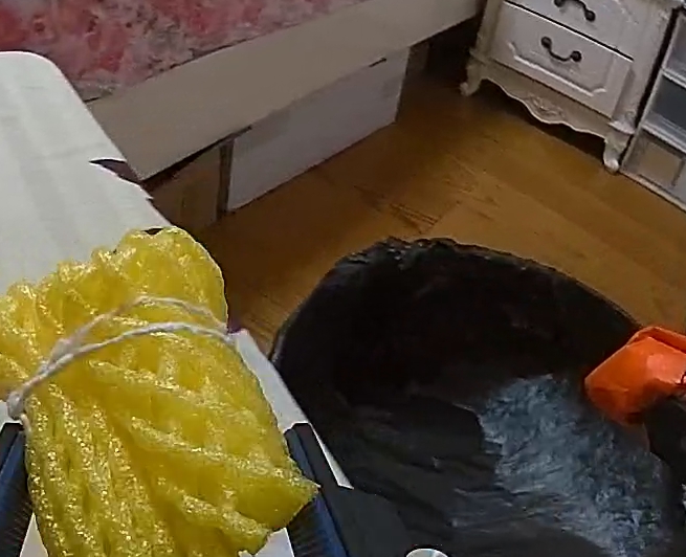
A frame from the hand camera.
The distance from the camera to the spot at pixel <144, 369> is 10 cm.
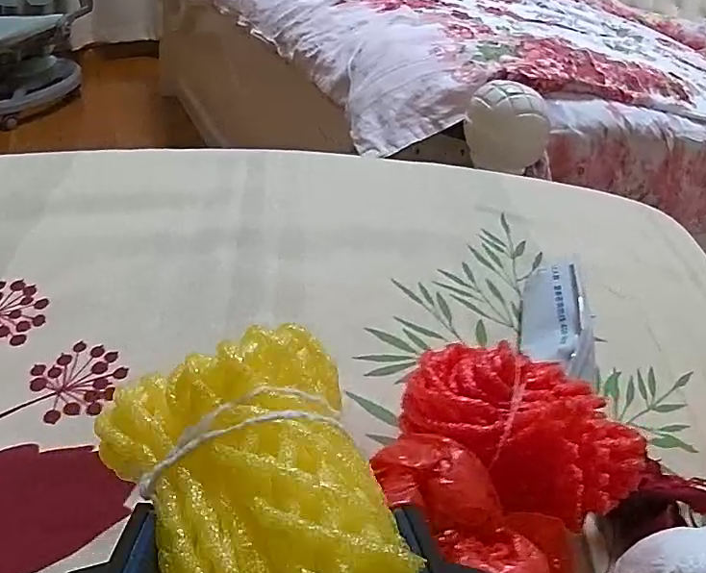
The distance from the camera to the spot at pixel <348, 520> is 9 cm.
